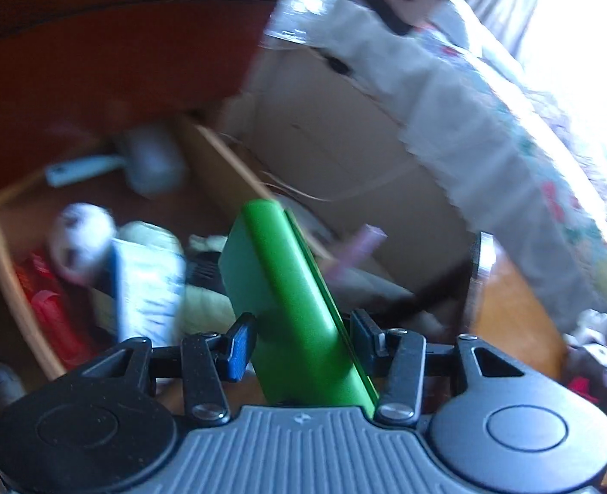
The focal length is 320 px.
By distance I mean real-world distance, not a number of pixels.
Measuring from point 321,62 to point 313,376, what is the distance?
2.525 ft

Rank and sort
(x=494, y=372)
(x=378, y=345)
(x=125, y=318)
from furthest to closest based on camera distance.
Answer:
(x=125, y=318) > (x=378, y=345) > (x=494, y=372)

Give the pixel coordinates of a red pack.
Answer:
(54, 321)

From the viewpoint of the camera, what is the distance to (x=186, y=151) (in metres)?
0.39

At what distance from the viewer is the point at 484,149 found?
598 mm

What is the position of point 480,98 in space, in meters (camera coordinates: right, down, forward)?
(0.382, -0.323, 0.566)

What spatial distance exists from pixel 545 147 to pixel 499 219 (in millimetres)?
220

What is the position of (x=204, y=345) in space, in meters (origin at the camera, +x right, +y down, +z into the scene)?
(-0.031, 0.031, 0.094)

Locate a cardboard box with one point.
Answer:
[340,141]

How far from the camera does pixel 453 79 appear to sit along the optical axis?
57.2 centimetres

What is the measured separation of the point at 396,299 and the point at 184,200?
46.9cm

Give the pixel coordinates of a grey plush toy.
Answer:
(593, 364)

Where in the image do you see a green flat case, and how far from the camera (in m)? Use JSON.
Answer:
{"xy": [292, 304], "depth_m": 0.136}

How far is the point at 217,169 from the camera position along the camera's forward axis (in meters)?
0.38

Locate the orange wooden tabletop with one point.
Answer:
[516,317]

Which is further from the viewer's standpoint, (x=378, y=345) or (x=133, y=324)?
(x=133, y=324)

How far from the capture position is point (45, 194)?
0.29 m

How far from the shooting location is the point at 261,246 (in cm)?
15.0

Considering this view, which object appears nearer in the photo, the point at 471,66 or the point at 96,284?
the point at 96,284

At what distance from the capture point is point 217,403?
6.6 cm

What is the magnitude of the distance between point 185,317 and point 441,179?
631 millimetres

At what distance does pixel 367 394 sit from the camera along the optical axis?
12.6 cm

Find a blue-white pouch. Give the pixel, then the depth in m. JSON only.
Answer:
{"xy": [147, 291], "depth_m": 0.243}
